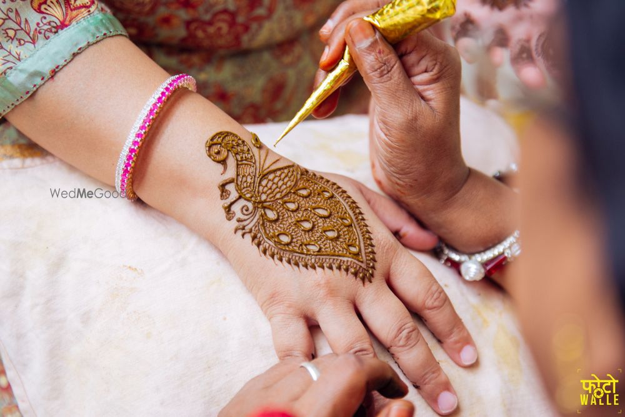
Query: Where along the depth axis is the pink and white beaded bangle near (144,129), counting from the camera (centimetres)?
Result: I'd say 34.2 cm.
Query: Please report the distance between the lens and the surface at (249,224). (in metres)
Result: 0.344 m.
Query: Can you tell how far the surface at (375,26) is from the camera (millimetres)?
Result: The depth is 331 mm.
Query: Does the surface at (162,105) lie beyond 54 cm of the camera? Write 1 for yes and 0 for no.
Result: 0
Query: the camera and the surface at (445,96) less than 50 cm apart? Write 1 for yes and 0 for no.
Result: 1
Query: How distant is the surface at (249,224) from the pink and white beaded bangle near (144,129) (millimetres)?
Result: Straight line: 68 mm.
